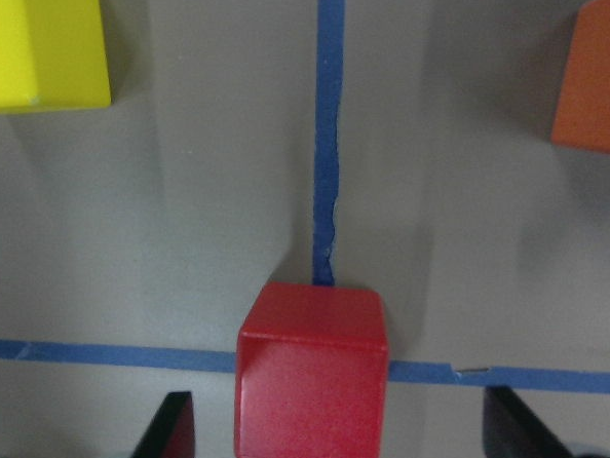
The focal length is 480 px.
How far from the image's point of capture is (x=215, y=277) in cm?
20.3

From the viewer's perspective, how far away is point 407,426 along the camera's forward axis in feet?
0.689

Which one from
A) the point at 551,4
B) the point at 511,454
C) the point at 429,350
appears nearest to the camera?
the point at 511,454

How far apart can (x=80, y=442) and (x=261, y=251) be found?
133mm

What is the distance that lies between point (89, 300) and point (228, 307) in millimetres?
63

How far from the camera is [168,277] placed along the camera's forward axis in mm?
205

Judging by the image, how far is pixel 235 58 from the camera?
182 millimetres

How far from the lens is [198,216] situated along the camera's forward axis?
197 mm

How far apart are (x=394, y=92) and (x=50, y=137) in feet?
0.459

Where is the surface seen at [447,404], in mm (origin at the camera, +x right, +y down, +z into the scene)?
(61, 75, 206)

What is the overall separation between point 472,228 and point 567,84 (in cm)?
6.0

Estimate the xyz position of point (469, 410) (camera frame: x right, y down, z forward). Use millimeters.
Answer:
(70, 78, 205)

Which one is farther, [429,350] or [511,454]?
[429,350]

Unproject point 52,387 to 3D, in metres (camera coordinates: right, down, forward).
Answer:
(-0.118, 0.075, 0.223)

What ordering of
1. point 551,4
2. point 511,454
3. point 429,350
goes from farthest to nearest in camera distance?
point 429,350 → point 551,4 → point 511,454

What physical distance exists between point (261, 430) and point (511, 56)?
158 millimetres

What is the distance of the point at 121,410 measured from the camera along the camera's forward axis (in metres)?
0.222

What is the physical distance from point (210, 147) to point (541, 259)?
0.453ft

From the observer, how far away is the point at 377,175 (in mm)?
187

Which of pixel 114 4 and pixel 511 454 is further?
pixel 114 4

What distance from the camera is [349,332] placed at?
16.0 centimetres

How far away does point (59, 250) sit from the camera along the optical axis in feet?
0.679
